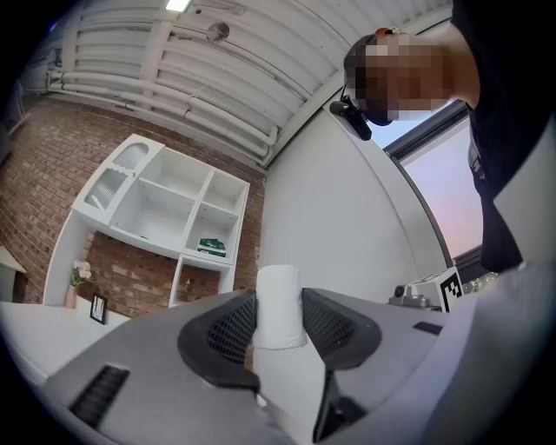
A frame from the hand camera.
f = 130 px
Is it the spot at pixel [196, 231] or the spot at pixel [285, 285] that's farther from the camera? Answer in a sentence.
The spot at pixel [196, 231] is farther.
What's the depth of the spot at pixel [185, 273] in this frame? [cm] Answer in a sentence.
I'd say 77.2 centimeters.
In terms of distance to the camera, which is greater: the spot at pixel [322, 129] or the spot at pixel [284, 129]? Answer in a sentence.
That would be the spot at pixel [284, 129].
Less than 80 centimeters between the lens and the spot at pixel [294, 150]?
No
